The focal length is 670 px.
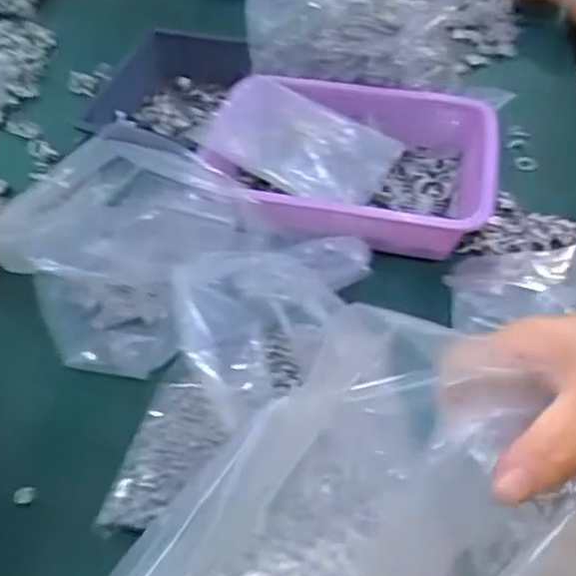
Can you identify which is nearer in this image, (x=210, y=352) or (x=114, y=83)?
(x=210, y=352)

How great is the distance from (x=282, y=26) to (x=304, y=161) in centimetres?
19.4

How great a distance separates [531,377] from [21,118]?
784 mm

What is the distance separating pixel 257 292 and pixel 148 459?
155 millimetres

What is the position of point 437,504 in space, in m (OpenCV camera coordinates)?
(0.104, 0.150, 0.473)

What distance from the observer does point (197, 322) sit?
521 millimetres

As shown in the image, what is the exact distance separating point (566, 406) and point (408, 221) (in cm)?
37.7

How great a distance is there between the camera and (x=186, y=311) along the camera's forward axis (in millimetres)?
531

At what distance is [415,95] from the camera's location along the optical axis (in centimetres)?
74.8

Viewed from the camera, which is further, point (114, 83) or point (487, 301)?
point (114, 83)

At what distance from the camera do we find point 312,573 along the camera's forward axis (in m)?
0.417

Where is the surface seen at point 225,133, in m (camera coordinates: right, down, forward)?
(-0.070, -0.171, 0.727)

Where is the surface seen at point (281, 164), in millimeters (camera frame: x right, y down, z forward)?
(-8, -134, 712)

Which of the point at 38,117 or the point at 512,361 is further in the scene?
the point at 38,117

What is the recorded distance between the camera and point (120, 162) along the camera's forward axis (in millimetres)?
637

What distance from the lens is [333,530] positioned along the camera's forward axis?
451 mm

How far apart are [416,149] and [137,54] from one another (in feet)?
1.408

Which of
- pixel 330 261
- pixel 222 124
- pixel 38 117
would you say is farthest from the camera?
pixel 38 117

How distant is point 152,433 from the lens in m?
0.539

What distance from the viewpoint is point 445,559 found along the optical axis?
0.449 meters

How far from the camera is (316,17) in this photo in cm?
79.3

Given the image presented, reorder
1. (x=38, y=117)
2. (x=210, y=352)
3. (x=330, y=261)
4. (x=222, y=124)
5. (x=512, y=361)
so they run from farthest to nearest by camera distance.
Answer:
(x=38, y=117) > (x=222, y=124) > (x=330, y=261) > (x=210, y=352) > (x=512, y=361)

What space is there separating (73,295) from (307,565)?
351mm
